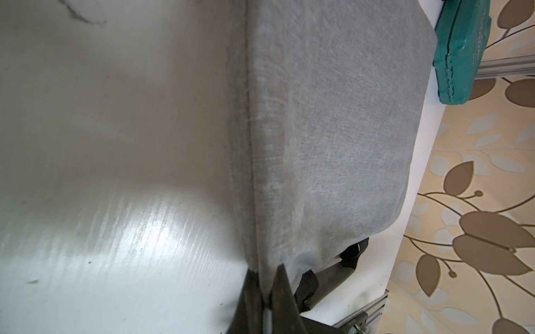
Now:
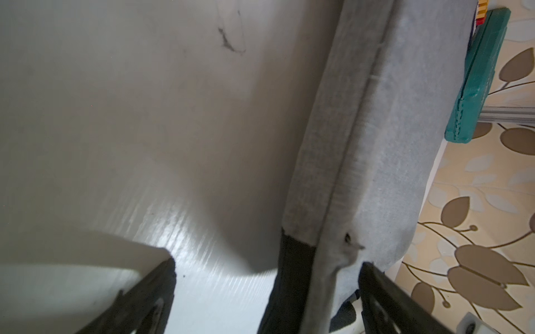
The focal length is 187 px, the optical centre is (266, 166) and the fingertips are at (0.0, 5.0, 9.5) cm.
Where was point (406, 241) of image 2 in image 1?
[387, 214]
